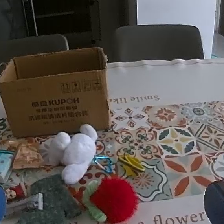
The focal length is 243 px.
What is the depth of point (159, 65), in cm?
84.8
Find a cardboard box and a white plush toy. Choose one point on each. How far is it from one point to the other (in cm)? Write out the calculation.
Cardboard box: at (57, 94), depth ≈ 49.9 cm
White plush toy: at (75, 153), depth ≈ 44.2 cm
Difference in the image plane ≈ 12.2 cm
Depth difference = 49.9 − 44.2 = 5.7 cm
Distance = √(difference in the image plane² + depth difference²) = √(12.2² + 5.7²) = 13.5 cm
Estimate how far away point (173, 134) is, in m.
0.540
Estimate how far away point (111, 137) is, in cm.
54.8
